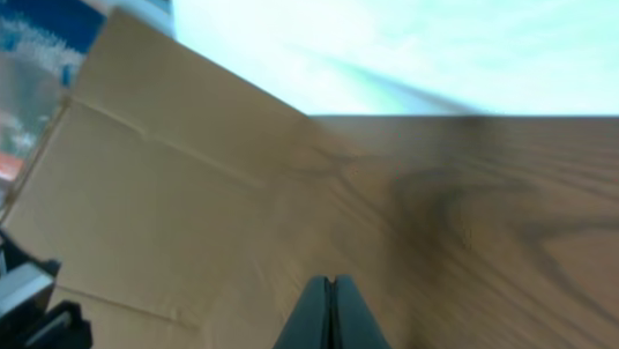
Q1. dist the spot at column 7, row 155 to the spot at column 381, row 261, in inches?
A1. 35.5 inches.

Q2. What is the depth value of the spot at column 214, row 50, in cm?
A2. 79.3 centimetres.

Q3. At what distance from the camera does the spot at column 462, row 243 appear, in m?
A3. 0.331 metres.

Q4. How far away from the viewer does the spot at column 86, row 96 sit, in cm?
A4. 82.5 centimetres.

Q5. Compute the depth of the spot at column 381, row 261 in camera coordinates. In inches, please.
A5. 16.8 inches.

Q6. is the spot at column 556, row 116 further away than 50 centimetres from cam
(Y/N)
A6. N.

